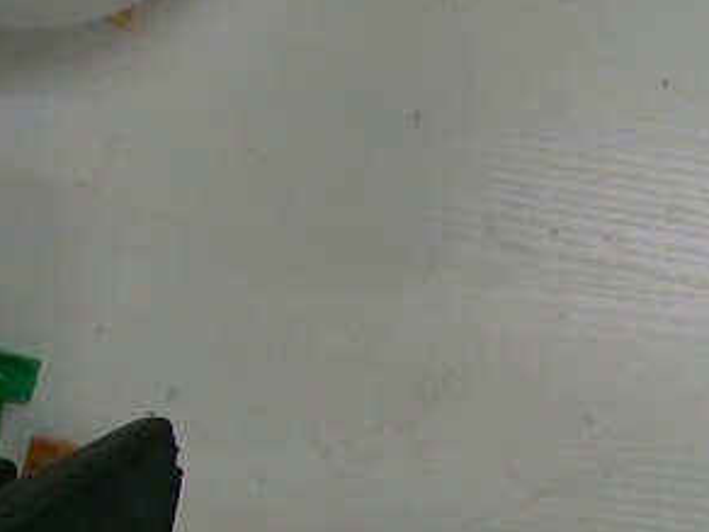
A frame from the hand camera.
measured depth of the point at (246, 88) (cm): 35
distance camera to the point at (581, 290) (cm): 32
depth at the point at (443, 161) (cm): 34
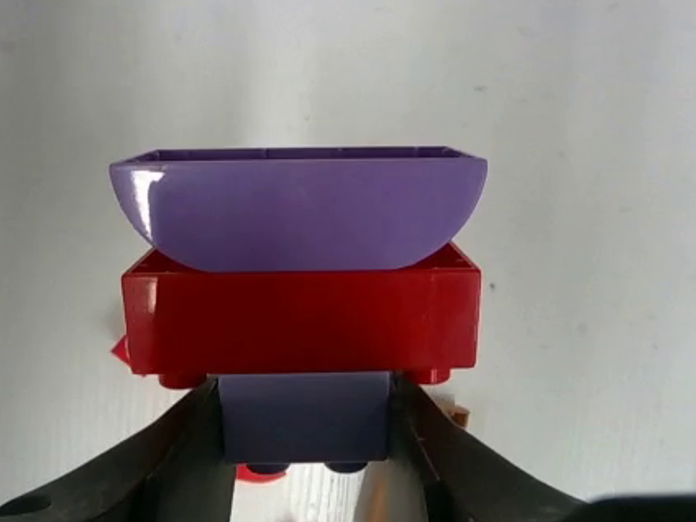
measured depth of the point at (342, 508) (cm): 27
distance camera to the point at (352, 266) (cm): 11
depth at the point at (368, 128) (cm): 27
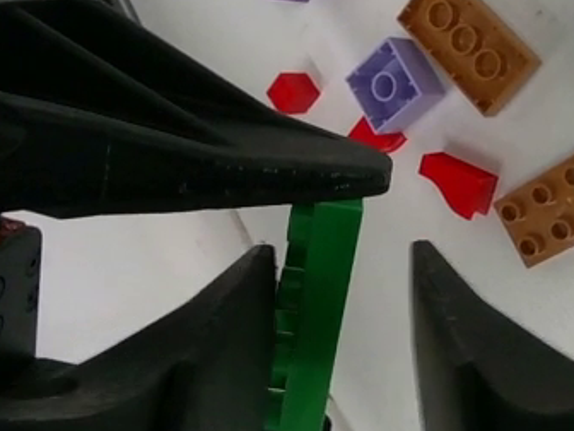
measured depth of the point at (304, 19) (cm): 35
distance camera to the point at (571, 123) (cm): 26
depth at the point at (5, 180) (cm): 10
